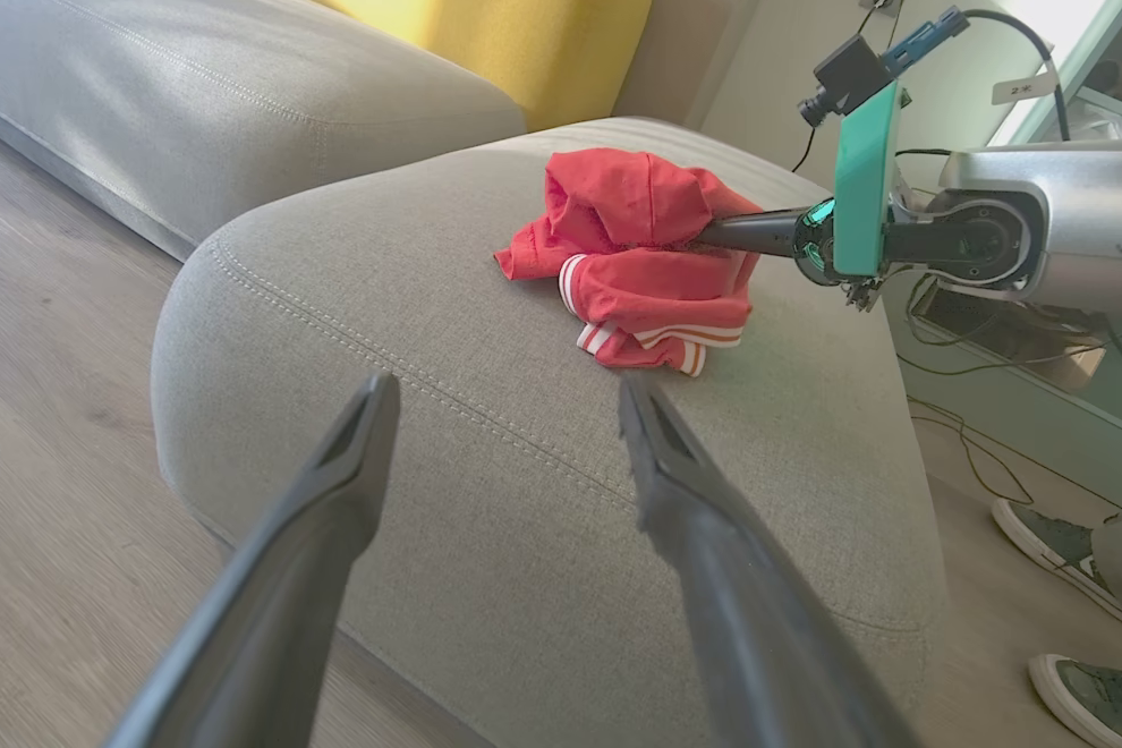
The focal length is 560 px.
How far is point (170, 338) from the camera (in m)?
0.385
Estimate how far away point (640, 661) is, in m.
0.280
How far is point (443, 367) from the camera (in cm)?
32.0
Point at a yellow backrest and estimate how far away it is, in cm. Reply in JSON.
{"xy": [524, 3], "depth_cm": 97.3}
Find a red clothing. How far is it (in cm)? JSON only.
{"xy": [655, 287], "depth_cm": 32.8}
